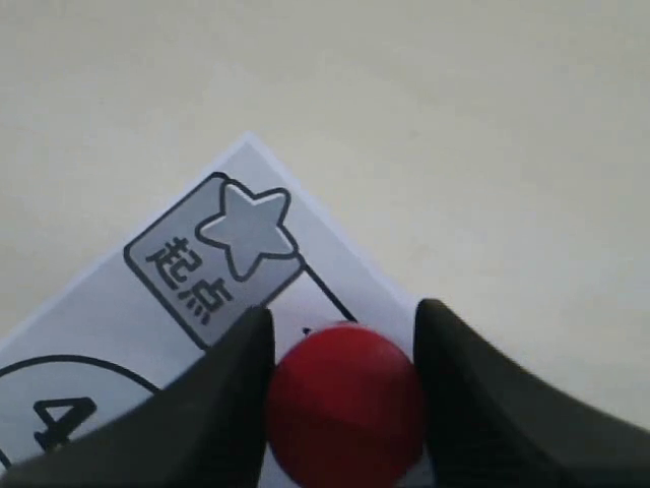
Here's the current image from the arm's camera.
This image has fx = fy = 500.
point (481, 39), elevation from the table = 0.0 cm
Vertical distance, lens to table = 19.0 cm
